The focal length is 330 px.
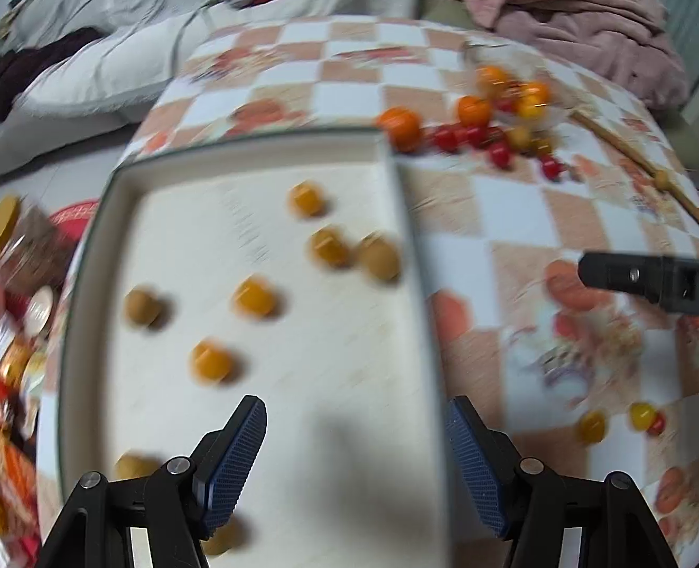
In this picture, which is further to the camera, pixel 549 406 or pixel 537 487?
pixel 549 406

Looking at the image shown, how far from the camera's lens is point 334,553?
125 millimetres

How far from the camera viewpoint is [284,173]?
0.23 m

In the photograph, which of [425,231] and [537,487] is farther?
[425,231]

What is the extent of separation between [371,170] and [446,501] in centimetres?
21.5

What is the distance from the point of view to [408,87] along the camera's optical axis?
0.959 ft

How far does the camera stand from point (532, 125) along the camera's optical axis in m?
0.25

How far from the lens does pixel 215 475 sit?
0.220ft

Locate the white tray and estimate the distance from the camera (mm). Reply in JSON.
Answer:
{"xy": [406, 251], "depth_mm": 175}

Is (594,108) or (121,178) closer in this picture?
(121,178)

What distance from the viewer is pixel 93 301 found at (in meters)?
0.17

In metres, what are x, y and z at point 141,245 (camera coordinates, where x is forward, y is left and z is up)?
(0.202, 0.151, 0.031)

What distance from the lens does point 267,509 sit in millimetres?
134

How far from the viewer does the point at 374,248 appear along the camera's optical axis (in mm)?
176

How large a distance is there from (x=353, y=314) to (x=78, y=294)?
17.8 centimetres

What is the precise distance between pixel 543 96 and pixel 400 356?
1.036 feet

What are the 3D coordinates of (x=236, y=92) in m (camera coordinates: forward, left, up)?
(0.289, 0.119, 0.206)

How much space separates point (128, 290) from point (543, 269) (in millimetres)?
289
